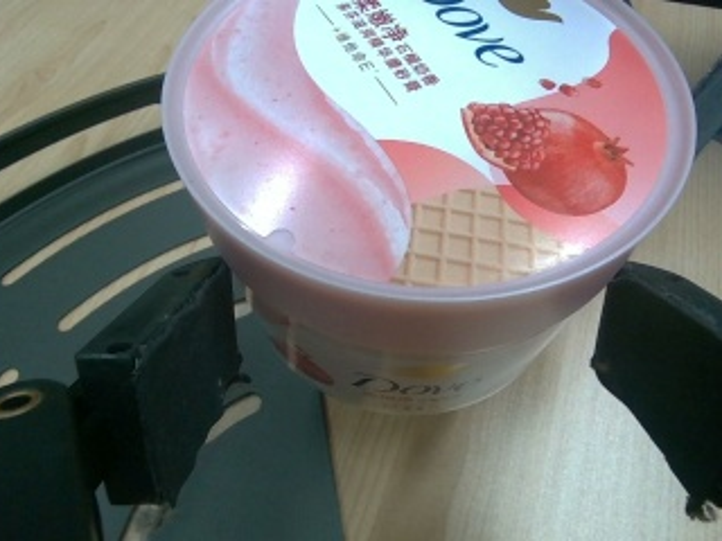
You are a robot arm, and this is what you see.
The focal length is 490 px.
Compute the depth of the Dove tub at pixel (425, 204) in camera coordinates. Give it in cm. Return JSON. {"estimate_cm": 6.8}
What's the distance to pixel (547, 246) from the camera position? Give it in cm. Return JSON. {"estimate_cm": 6.3}
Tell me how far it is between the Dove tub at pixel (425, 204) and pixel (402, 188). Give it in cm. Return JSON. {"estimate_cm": 0.4}
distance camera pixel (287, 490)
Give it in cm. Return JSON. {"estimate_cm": 16.7}
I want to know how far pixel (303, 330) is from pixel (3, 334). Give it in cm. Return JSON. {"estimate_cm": 18.8}
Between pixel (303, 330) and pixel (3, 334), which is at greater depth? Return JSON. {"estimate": "pixel (3, 334)"}
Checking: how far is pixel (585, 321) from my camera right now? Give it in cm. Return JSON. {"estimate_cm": 19.4}
